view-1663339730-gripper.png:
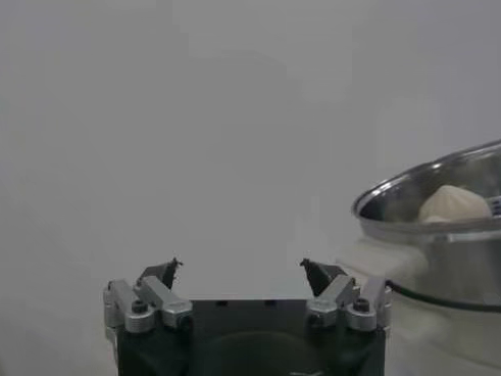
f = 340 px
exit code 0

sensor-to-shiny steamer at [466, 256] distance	25.2 centimetres
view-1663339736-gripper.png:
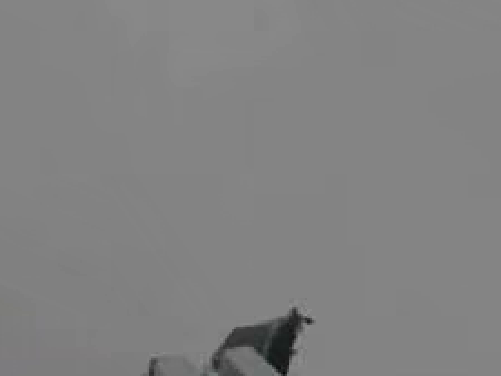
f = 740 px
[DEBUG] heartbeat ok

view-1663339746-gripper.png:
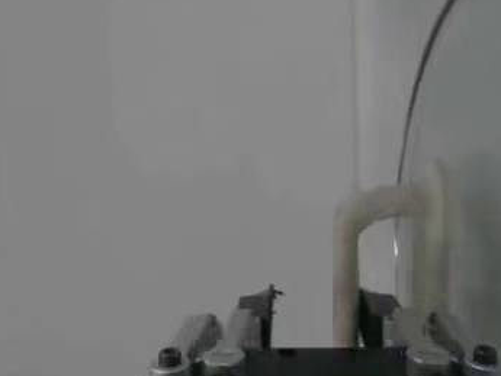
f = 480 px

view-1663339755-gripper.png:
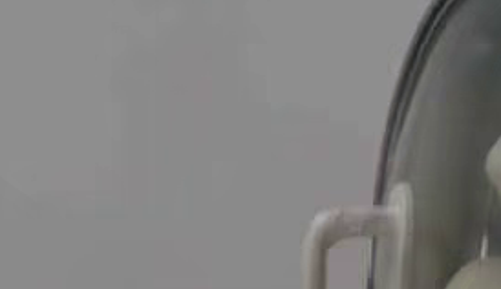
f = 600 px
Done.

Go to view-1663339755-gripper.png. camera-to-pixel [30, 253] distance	54.7 centimetres
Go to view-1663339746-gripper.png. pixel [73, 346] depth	49.7 centimetres
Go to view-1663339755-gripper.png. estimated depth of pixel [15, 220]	54.8 centimetres
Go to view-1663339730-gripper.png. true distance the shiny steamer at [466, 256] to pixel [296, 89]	38.7 centimetres
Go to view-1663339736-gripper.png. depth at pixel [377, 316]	58.3 centimetres
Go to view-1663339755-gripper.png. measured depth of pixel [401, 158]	37.3 centimetres
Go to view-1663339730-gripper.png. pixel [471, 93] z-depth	59.5 centimetres
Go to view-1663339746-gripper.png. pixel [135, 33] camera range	47.3 centimetres
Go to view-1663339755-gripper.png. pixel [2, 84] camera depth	56.3 centimetres
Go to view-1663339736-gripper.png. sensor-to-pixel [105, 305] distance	63.8 centimetres
